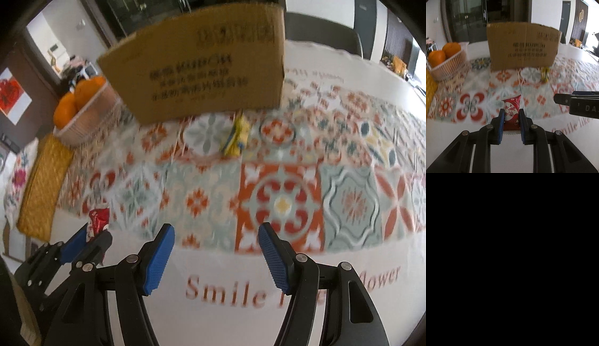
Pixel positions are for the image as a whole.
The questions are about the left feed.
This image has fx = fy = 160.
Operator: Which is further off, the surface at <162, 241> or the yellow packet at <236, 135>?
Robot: The yellow packet at <236, 135>.
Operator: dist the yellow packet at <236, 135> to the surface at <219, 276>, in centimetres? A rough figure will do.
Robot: ~15 cm.
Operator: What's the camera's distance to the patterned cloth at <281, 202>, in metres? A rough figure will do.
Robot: ~0.16 m.
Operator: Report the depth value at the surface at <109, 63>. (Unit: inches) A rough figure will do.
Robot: ~5 in.
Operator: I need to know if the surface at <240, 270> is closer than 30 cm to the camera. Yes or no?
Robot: Yes.
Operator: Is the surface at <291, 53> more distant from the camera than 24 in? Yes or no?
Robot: No.
